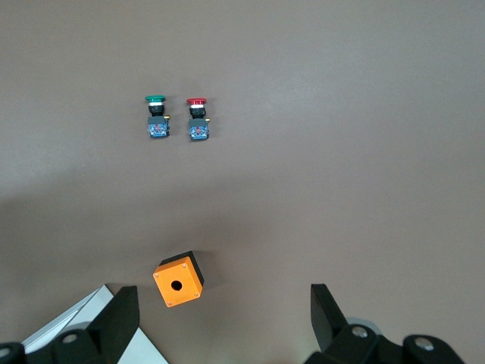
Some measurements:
Please work out how wide the orange box is. In centimetres, please. -> 8.7 cm
depth of the orange box
In centimetres, please. -> 58.1 cm
